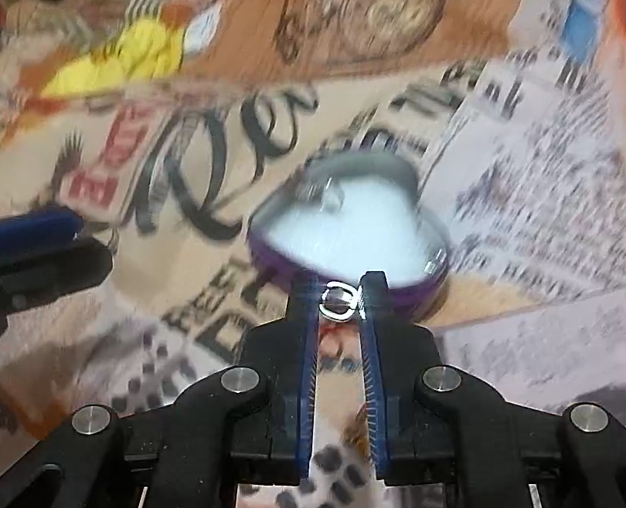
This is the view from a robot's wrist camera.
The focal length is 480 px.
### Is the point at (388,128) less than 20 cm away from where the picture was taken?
no

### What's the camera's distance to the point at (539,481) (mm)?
approximately 69 mm

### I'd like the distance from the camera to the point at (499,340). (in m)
approximately 0.223 m

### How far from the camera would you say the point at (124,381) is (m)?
approximately 0.214 m

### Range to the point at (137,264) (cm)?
approximately 28.6 cm

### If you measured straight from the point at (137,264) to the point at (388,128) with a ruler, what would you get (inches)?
approximately 7.3 in

